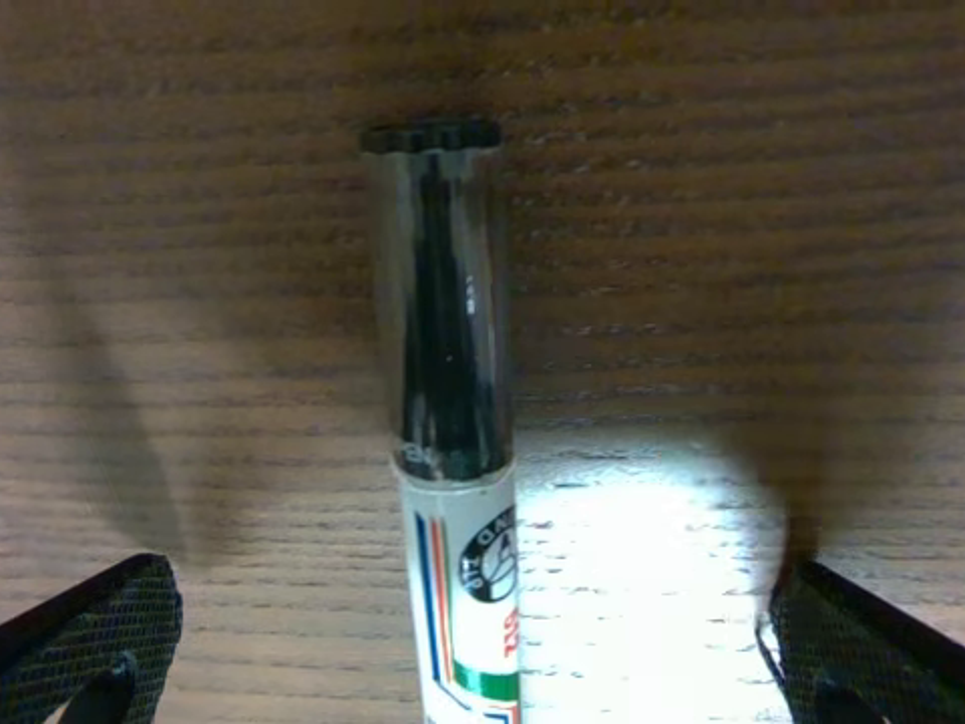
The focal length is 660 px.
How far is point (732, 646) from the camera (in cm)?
9.9
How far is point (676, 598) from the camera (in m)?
0.096
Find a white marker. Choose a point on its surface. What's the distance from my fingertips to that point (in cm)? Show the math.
Where the fingertips would meet: pixel (466, 594), depth ≈ 9.5 cm
White marker: pixel (431, 159), depth ≈ 6.5 cm
Ahead = object depth − fingertip depth = 6.5 − 9.5 = -3.0 cm
Right of the fingertips ≈ -0.3 cm
Down from the fingertips ≈ -5.4 cm
Total distance = √(ahead² + right² + down²) = √((-3.0)² + (-0.3)² + (-5.4)²) = 6.2 cm
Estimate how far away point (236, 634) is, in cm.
10.7
